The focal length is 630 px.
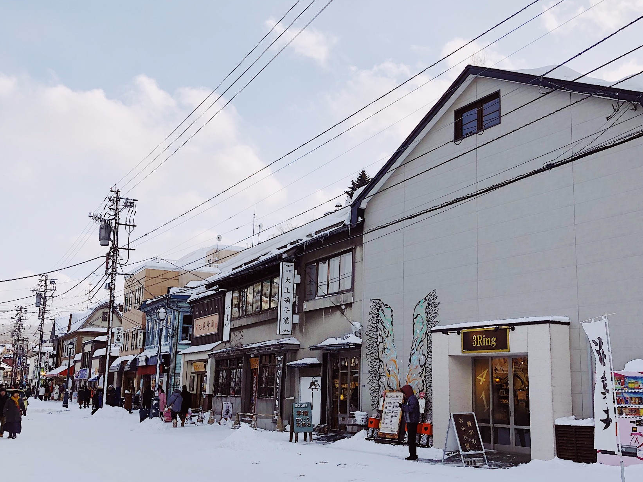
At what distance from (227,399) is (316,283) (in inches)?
356

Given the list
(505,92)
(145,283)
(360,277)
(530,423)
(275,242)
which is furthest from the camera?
(145,283)

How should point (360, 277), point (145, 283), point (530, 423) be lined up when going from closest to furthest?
1. point (530, 423)
2. point (360, 277)
3. point (145, 283)

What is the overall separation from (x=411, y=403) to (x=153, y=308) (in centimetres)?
3426

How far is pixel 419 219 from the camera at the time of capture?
20.1m

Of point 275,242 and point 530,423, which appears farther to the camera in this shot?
point 275,242

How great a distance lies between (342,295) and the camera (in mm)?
22969

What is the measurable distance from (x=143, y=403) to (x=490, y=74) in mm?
22151

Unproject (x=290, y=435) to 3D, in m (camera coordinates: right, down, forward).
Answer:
(-0.98, 6.17, 19.75)

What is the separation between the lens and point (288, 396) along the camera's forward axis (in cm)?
2506

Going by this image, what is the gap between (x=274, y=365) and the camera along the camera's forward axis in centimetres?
2665

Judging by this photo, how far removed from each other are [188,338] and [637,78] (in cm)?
3346

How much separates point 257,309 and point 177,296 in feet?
48.0

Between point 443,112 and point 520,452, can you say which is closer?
point 520,452

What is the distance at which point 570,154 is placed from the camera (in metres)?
15.6

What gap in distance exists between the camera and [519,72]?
17.2m

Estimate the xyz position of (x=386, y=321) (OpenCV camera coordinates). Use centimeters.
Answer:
(214, 265, 2063)

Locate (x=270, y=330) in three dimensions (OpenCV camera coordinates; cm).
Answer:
(-226, 396, 2783)

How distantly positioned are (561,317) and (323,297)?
35.6 ft

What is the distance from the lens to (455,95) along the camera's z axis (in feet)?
64.0

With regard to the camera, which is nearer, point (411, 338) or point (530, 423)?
point (530, 423)

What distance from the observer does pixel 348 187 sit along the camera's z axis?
5063cm

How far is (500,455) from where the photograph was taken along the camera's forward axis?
15.5 meters
